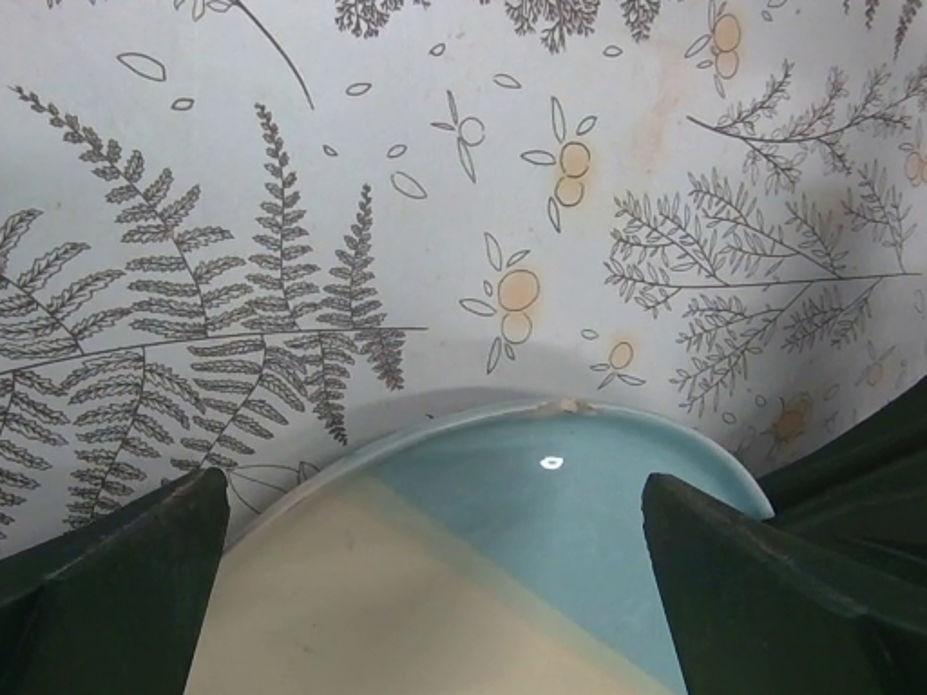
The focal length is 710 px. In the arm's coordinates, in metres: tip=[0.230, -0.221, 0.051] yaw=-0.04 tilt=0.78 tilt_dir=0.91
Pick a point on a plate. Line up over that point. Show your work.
Plate: pixel (437, 650)
Where the gripper would land: (385, 457)
Offset right in the picture: about 0.013 m
Offset up in the picture: about -0.057 m
Picture right, in the arm's axes = (cos(yaw), sin(yaw)) = (cos(-0.04), sin(-0.04)) = (0.999, -0.040)
Picture up, in the arm's axes = (-sin(yaw), cos(yaw)) = (0.040, 0.999)
Move = offset right * picture right + offset up * picture up = 0.013 * (0.999, -0.040) + (-0.057) * (0.040, 0.999) = (0.011, -0.057) m
Goal = tip + move = (0.230, -0.221) + (0.011, -0.057) = (0.241, -0.278) m
Length of the move = sqrt(0.011^2 + (-0.057)^2) = 0.058 m
Lined up before the move (within 0.02 m)? 0.058 >= 0.02, so no
